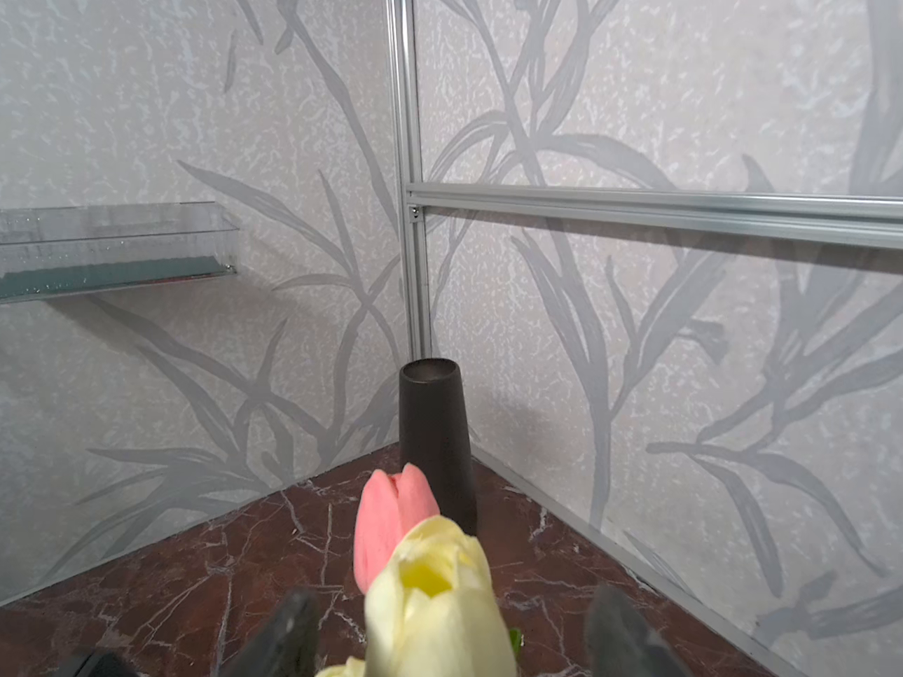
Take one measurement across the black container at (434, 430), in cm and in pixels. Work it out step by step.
Physical span ≈ 8.2 cm
Edges: (401, 452), (469, 444)
Span in the image = √((469 − 401)² + (452 − 444)²) = 68 px
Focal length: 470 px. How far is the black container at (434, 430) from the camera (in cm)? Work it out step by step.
Depth = focal length × physical span ÷ span in the image = 470 × 8.2 ÷ 68 = 56.7 cm
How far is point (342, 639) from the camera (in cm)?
48.6
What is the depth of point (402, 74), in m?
0.739
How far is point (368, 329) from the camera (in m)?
0.837
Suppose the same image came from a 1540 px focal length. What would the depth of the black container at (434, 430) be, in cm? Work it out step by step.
Depth = focal length × physical span ÷ span in the image = 1540 × 8.2 ÷ 68 = 185.7 cm
